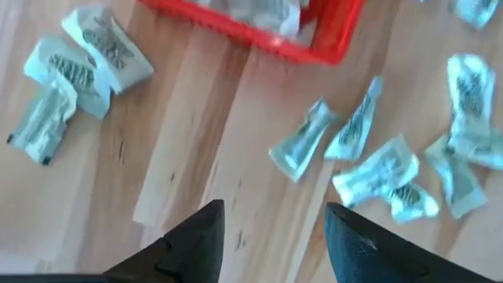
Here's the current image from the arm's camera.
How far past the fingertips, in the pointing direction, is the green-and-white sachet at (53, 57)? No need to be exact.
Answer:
~12 cm
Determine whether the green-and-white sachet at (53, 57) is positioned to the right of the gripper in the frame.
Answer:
no
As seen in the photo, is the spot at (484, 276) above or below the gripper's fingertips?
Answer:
below
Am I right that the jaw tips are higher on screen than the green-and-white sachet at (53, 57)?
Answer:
no
